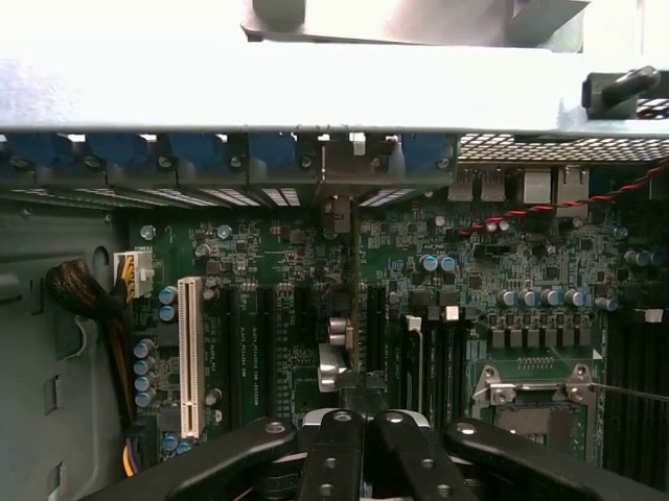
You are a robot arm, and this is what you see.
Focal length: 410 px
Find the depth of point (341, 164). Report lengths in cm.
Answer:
12.0
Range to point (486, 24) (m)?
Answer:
0.246
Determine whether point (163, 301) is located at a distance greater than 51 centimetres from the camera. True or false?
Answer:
false
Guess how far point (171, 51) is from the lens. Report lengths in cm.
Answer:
7.7
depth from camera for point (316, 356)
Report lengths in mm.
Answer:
236
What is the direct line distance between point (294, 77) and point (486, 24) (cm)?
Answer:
22.2
